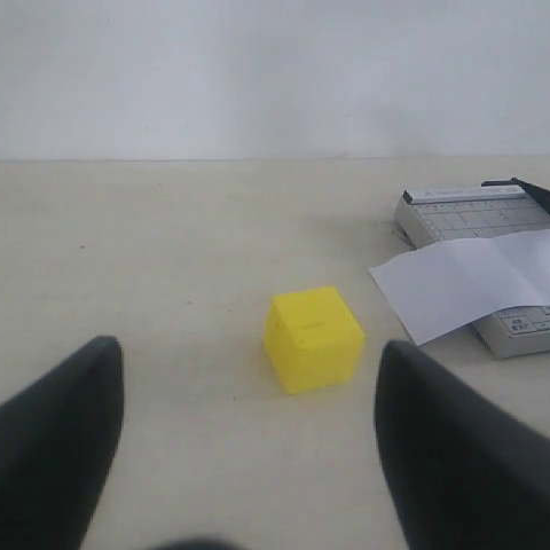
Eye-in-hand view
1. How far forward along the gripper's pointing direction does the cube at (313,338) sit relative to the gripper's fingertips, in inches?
The approach-axis offset between the TCP and the cube at (313,338) is 11.3 inches.
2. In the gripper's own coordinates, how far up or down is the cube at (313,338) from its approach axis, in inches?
In the end effector's frame, the vertical correction needed to align with the cube at (313,338) is 6.0 inches down.
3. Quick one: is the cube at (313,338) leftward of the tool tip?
no
